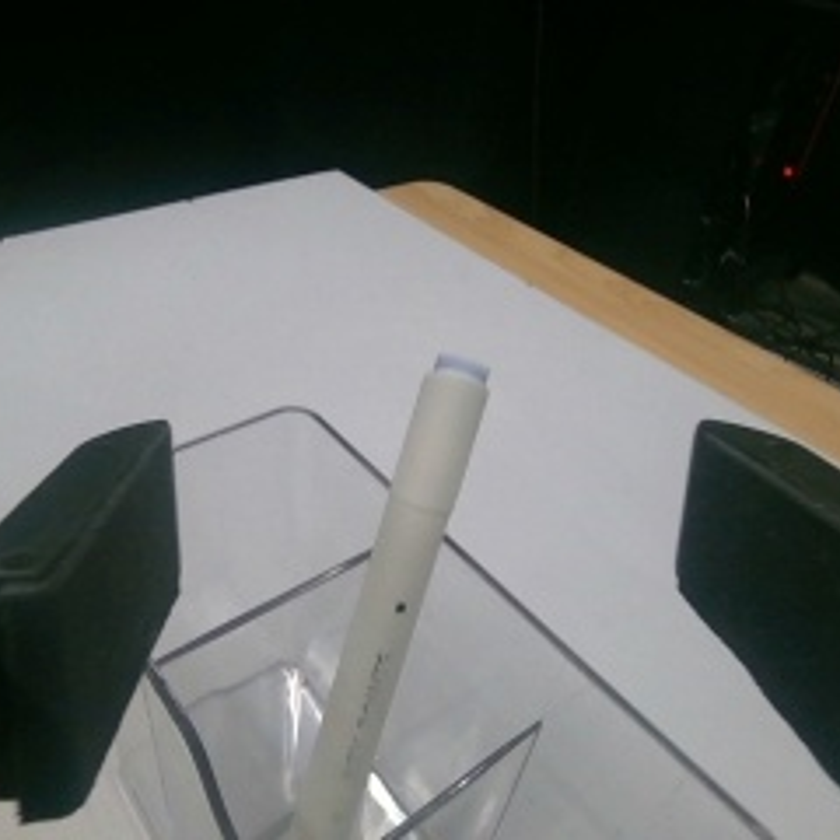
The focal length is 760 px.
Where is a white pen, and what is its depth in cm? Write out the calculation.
Location: (456, 393)
Edges: (360, 593), (417, 611)
Size in the image = √((417 - 360)² + (611 - 593)²) = 60 px
True size ≈ 1.1 cm
Depth = focal length · true size / size in the image = 760 · 1.1 / 60 = 13.9 cm
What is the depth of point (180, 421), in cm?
33.5
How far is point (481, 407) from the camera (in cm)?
13.6
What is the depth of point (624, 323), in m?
0.47
